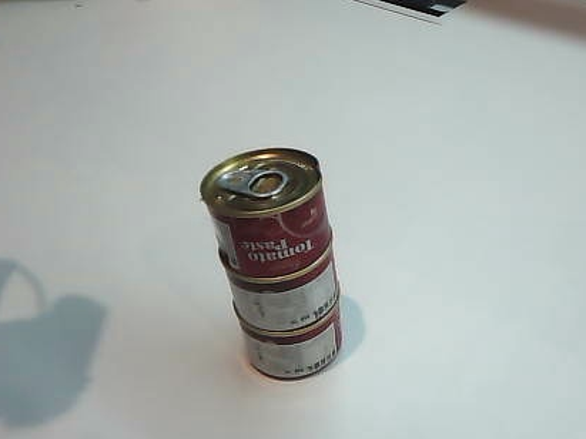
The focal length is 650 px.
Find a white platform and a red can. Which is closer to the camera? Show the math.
White platform: at (578, 190), depth: about 45.5 cm
Red can: at (264, 194), depth: about 28.2 cm
Compare the depths: 28.2 < 45.5
Closer to the camera: red can
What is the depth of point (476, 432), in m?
0.31
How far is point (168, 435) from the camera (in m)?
0.31
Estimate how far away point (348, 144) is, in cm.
50.9
